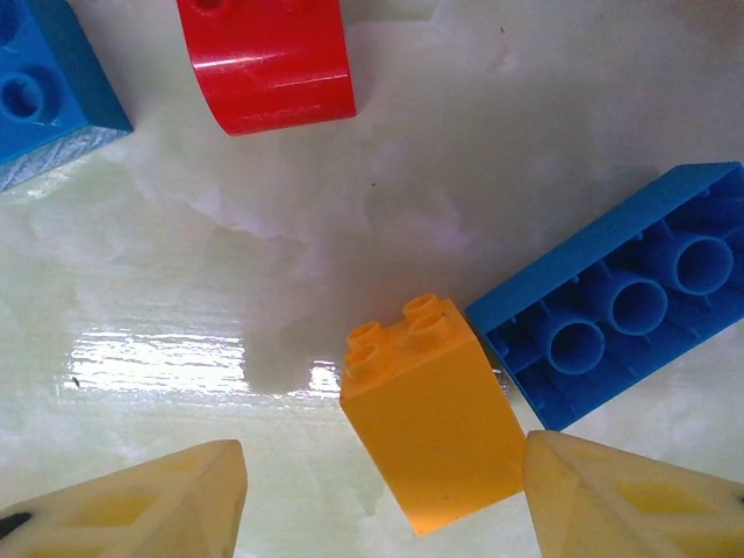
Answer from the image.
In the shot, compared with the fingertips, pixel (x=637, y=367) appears higher.
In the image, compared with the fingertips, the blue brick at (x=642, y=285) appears higher.
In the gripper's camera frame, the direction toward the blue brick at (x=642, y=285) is up.
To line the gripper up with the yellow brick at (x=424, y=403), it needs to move 0.9 cm right.
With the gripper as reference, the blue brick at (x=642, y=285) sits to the right.
